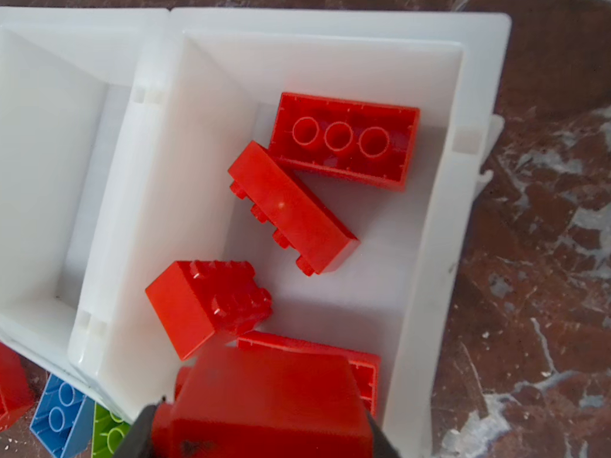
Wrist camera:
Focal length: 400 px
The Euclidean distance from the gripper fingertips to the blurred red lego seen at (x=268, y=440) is 1.1 inches.
